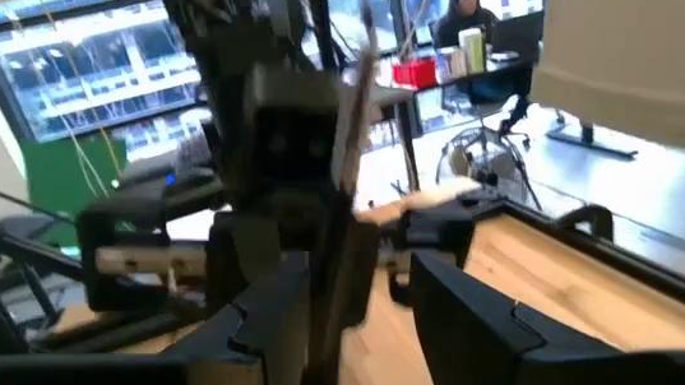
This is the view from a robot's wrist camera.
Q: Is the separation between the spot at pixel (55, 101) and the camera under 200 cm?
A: no
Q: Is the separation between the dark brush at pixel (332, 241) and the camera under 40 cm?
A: yes
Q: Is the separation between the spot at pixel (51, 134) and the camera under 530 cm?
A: yes
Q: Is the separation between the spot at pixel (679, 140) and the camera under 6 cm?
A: no
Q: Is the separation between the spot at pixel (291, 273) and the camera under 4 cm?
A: no
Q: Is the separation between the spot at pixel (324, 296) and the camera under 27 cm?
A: yes
